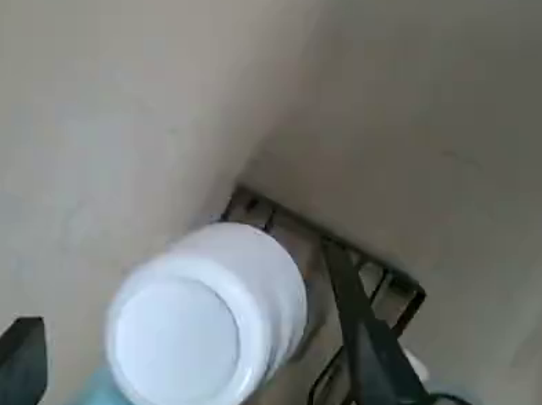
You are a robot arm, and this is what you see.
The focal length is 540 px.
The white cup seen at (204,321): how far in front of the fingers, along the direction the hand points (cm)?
2.2 centimetres

